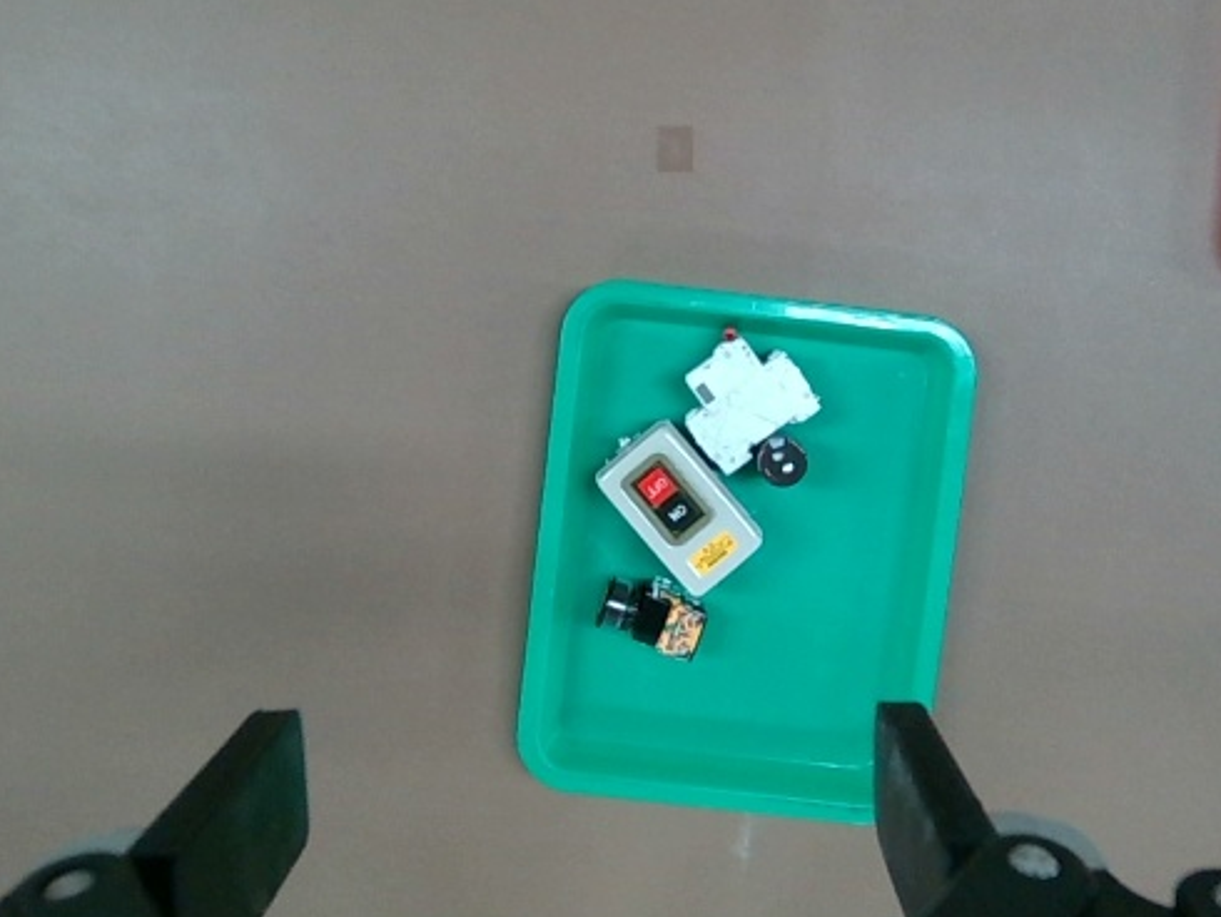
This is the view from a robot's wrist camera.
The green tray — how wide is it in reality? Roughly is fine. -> 259 millimeters
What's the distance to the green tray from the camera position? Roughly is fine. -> 640 millimeters
